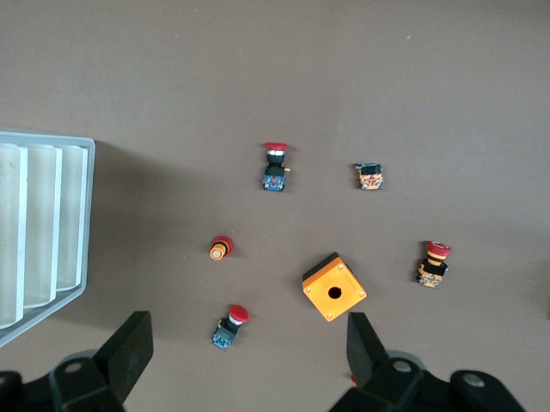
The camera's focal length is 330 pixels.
distance from the red push-button at <230, 326> to the spot at pixel <264, 158>:
30 centimetres.
distance from the spot at pixel <314, 181> to the spot at pixel <183, 287>:
31 centimetres.
distance from the spot at pixel <339, 222> to the spot at pixel <525, 152>:
33 centimetres.
distance from the spot at pixel <393, 251> to the spot at pixel <211, 81>:
42 centimetres.
